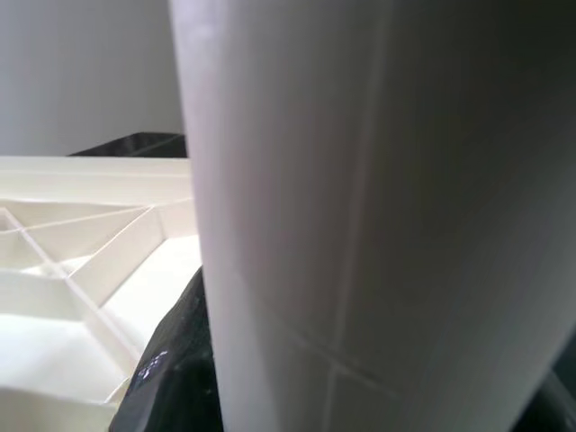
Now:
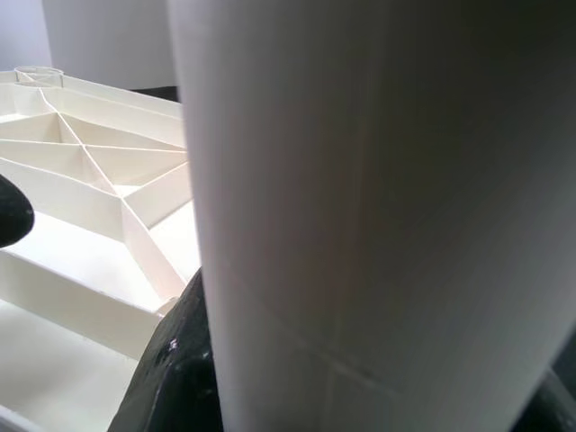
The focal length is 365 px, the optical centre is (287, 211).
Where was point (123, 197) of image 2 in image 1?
[69, 276]
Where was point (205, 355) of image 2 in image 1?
on the gripper
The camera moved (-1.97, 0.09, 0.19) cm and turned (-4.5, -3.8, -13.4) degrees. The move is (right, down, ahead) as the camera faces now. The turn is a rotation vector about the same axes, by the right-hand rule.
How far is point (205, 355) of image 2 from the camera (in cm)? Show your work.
In image 1: it moves with the camera, so can't triangulate
Depth by eye ≈ 6.4 cm
